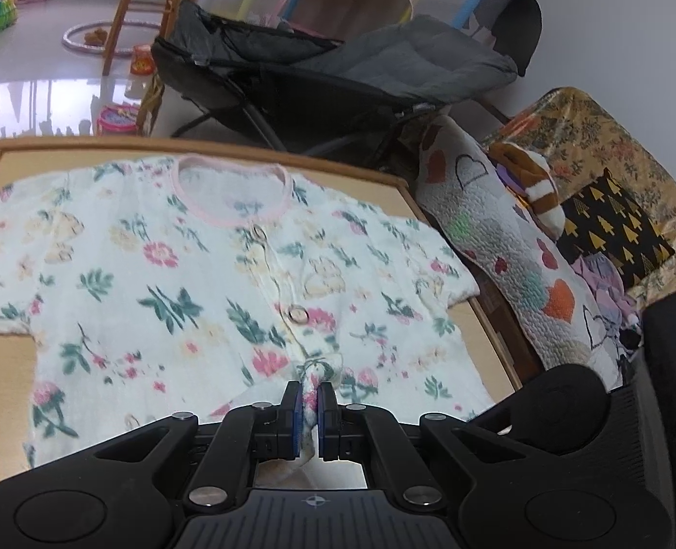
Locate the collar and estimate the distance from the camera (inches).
x=232, y=194, 12.1 in
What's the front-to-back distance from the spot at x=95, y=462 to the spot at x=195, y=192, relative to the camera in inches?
Approx. 9.0 in
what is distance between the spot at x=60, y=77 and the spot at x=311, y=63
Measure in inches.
Approx. 47.5 in
